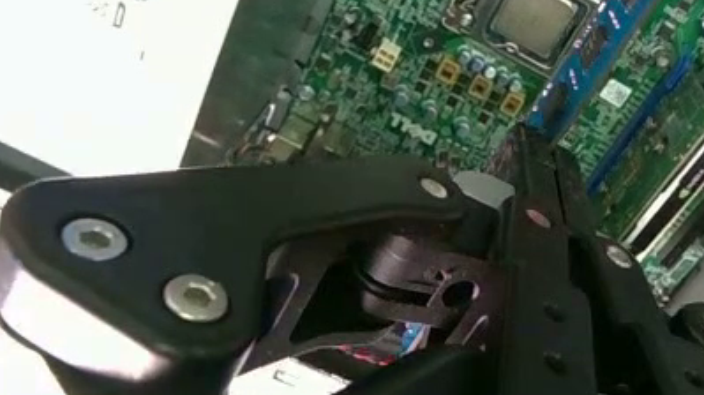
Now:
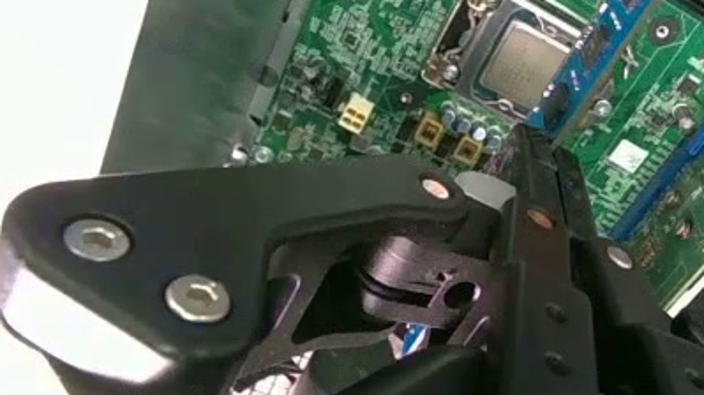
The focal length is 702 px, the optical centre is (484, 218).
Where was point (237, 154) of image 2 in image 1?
[282, 94]
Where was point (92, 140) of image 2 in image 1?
[213, 35]
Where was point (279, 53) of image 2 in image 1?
[321, 5]
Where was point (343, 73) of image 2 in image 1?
[376, 20]
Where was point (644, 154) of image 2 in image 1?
[629, 91]
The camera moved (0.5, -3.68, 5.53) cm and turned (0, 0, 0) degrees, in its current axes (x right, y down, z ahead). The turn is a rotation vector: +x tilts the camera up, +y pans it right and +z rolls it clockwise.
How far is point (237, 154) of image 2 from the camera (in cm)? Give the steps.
In image 1: (282, 94)
Lens distortion: small
Without the rotation = (282, 94) rotated by (0, 0, 0) degrees = (282, 94)
Shift in y = 94 − 154 = -60 px
Pixels from centre = 94 − 218 = -124 px
Depth = (focal length × move down − pixels from centre × move ahead) ÷ shift = (702 × (-3.68) − (-124) × 5.53) ÷ (-60) = (-2583.36 − (-685.72)) ÷ (-60) = -1897.64 ÷ (-60) = 31.6 cm
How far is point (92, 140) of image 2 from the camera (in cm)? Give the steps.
In image 1: (213, 35)
Lens distortion: small
Without the rotation = (213, 35) rotated by (0, 0, 0) degrees = (213, 35)
Shift in x = 213 − 92 = 121 px
Pixels from centre = 213 − 484 = -271 px
Depth = (focal length × move right − pixels from centre × move ahead) ÷ shift = (702 × 0.5 − (-271) × 5.53) ÷ 121 = (351 − (-1498.63)) ÷ 121 = 1849.63 ÷ 121 = 15.3 cm
